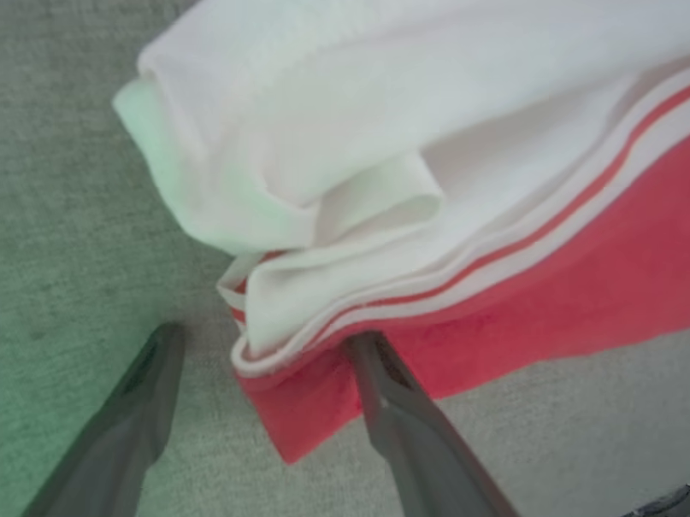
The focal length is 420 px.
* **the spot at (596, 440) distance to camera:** 7.2 inches
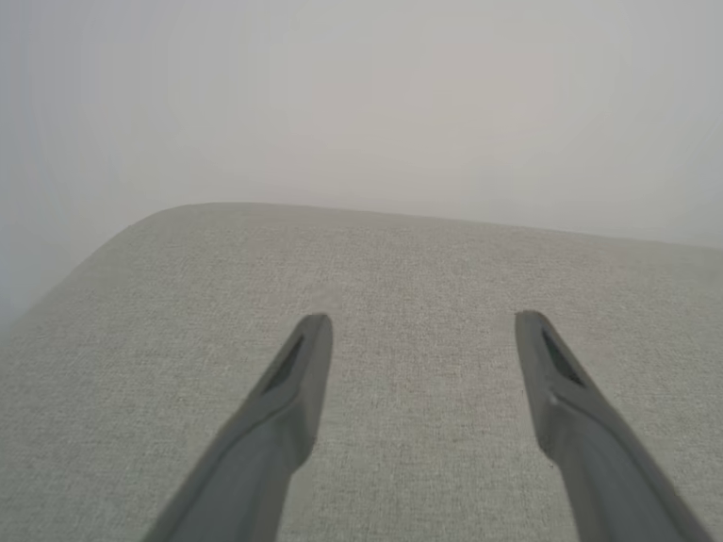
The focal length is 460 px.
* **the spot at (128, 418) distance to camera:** 10.8 inches
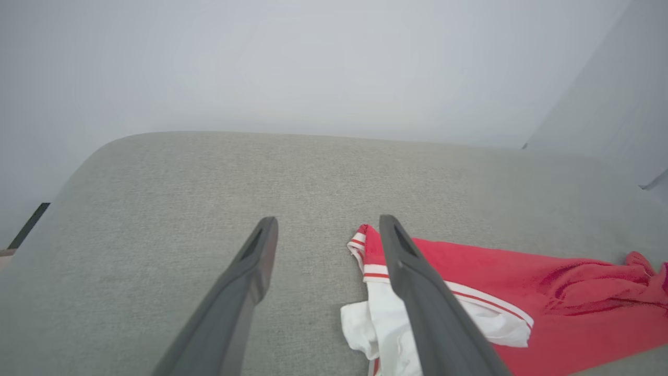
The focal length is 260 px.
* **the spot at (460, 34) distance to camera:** 20.3 inches
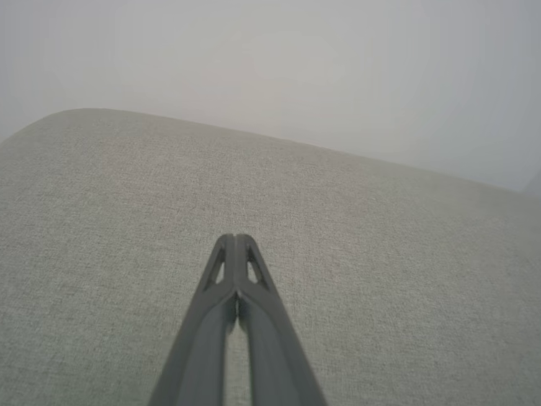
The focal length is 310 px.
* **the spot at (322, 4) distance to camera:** 20.3 inches
